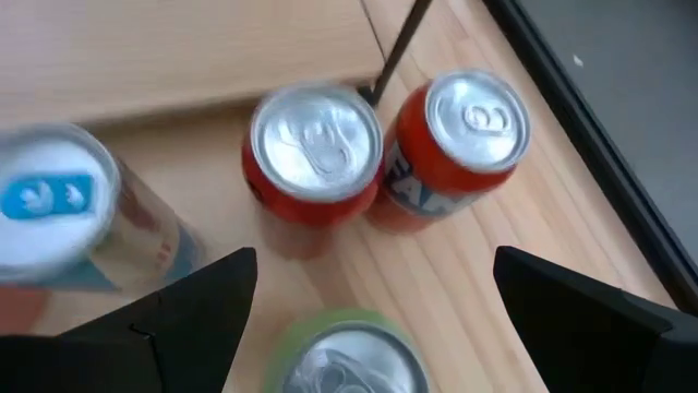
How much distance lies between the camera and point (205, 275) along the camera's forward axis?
0.272 ft

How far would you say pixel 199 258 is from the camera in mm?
229

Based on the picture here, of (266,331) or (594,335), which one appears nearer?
(594,335)

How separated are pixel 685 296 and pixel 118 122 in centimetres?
43.7

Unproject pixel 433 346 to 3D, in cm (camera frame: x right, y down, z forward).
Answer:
(6.0, 10.2, 24.3)

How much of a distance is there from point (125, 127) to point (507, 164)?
0.823ft

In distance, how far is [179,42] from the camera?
9.17 inches

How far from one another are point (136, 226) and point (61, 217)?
1.04 inches

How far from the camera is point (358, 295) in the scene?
9.65 inches

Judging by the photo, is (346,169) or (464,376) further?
(464,376)

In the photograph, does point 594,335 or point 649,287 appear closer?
point 594,335

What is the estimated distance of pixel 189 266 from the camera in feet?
0.669

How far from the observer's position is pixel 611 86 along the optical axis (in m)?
1.545

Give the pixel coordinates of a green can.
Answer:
(339, 355)

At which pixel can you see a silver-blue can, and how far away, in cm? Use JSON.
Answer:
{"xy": [60, 207], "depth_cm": 10.4}

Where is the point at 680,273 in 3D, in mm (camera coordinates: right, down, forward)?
(269, 60, 283)

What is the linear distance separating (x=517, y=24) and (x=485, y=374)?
314 millimetres

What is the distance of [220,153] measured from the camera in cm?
25.9

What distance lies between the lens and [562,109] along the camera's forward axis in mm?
324
